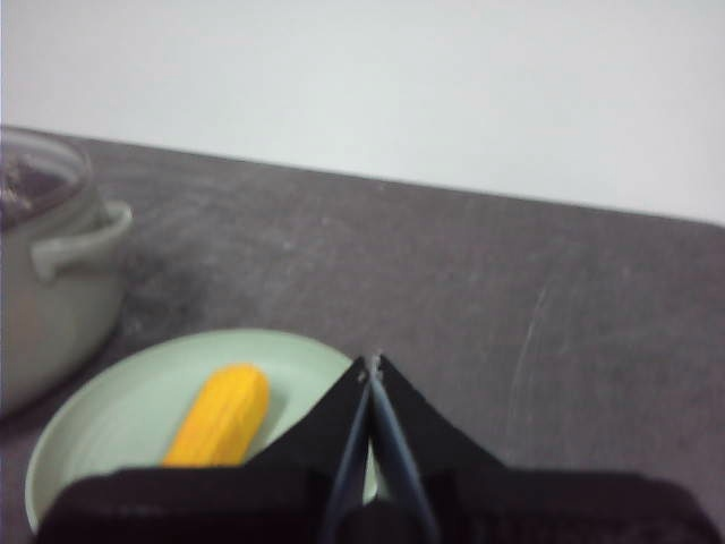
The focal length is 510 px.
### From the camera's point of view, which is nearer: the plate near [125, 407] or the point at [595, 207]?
plate near [125, 407]

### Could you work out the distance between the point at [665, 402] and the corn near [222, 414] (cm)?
32.3

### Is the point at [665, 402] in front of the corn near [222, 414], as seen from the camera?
no

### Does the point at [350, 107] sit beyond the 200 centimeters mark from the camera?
no

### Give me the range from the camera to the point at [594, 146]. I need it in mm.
718

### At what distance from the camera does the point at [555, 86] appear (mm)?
694

